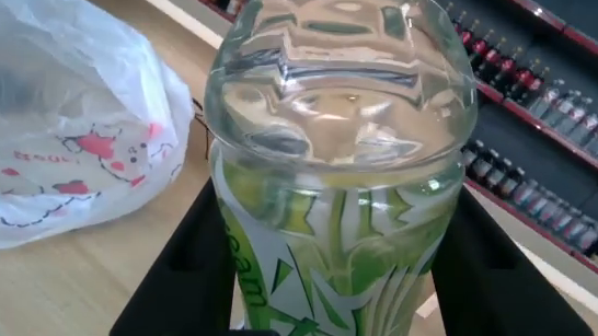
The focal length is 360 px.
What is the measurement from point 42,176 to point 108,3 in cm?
40.8

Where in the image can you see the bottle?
[338,176]

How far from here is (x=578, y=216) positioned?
56.92 inches

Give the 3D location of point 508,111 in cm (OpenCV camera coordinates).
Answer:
(93.6, -25.4, 156.6)

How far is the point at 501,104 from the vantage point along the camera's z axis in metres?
1.546

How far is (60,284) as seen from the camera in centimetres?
28.2

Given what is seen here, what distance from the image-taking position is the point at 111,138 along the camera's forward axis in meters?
0.437

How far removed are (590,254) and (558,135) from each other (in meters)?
0.516

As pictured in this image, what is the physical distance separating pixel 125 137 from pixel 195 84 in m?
0.211

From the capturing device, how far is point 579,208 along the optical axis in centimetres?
155.6

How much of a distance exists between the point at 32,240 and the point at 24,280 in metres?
0.031

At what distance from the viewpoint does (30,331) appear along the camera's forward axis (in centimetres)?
24.5

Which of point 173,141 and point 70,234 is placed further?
point 173,141

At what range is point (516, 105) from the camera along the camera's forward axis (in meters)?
1.512

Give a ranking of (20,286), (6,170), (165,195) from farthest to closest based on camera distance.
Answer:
(165,195)
(6,170)
(20,286)

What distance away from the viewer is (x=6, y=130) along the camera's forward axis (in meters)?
0.378

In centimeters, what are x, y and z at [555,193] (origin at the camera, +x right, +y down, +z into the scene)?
(116.5, 11.4, 157.7)

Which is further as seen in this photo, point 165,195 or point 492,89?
point 492,89
